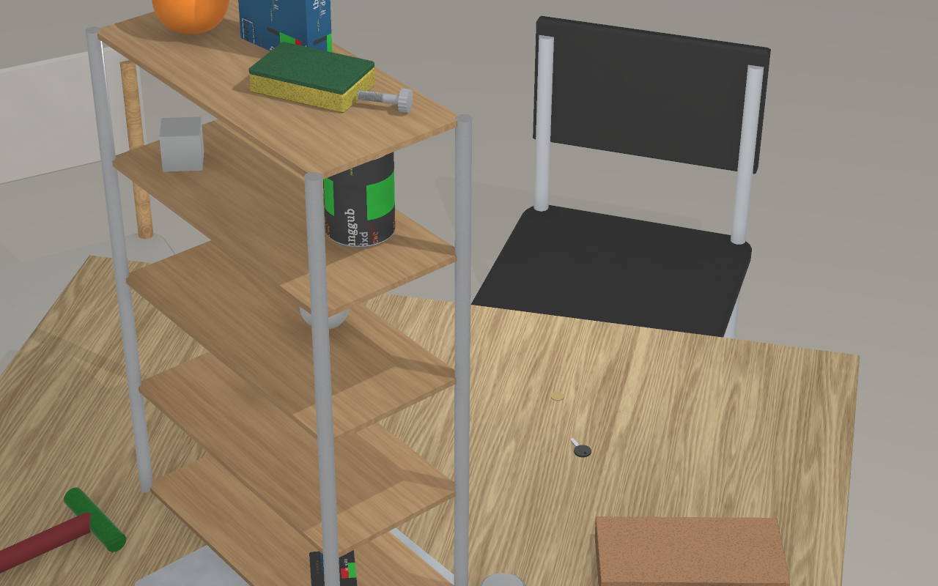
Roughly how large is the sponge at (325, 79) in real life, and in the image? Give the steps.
Physical size ≈ 11.8 cm
Endpoints: (254, 64), (367, 89)
Size in the image = √((367 - 254)² + (89 - 64)²) = 116 px
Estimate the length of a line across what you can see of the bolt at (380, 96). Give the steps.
Physical size ≈ 5.8 cm
Endpoints: (357, 94), (412, 101)
Size in the image = √((412 - 357)² + (101 - 94)²) = 55 px
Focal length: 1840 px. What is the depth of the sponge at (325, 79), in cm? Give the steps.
Distance = focal length · physical size / size in the image = 1840 · 11.8 / 116 = 187.2 cm
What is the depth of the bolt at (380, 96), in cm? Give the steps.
Distance = focal length · physical size / size in the image = 1840 · 5.8 / 55 = 194.0 cm
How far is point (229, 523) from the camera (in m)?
2.273
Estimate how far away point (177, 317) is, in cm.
208.8
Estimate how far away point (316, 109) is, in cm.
183.7
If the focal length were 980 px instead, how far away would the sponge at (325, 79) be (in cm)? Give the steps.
Distance = focal length · physical size / size in the image = 980 · 11.8 / 116 = 99.7 cm
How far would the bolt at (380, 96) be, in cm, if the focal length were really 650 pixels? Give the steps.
Distance = focal length · physical size / size in the image = 650 · 5.8 / 55 = 68.5 cm
